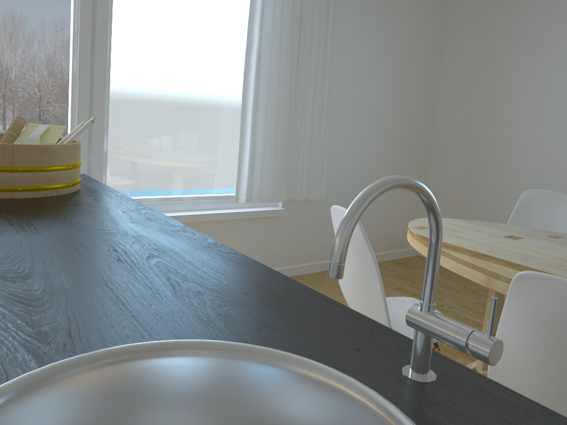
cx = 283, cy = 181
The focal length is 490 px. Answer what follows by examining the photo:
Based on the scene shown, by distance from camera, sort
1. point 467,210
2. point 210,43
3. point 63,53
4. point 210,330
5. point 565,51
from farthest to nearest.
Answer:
point 467,210 > point 565,51 > point 210,43 > point 63,53 > point 210,330

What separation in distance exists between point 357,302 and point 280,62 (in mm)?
1993

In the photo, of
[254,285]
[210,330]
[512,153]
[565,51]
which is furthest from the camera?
[512,153]

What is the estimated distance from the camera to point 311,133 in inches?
141

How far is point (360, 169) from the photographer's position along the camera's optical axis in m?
4.06

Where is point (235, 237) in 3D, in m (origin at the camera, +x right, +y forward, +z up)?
(-0.34, 3.42, -0.39)

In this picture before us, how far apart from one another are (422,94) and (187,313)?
13.5 ft

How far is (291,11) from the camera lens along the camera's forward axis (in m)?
3.30

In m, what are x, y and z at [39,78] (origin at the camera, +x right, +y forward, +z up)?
(-1.30, 2.62, 0.55)

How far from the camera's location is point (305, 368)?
0.52m

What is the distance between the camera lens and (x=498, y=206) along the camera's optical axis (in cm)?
407

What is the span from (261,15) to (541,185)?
2488 millimetres

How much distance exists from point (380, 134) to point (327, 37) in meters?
1.00

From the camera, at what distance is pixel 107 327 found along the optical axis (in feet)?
1.86

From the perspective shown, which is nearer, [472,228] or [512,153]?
[472,228]

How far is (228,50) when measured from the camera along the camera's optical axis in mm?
3271

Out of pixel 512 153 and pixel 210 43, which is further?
pixel 512 153

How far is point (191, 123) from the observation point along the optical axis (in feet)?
10.5

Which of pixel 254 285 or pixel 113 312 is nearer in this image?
pixel 113 312

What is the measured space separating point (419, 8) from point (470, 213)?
5.99ft

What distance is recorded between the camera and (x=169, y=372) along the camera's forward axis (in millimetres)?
530

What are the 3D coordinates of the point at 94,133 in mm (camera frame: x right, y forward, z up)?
(-1078, 2803, 278)

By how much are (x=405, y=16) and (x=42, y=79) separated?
2.86m
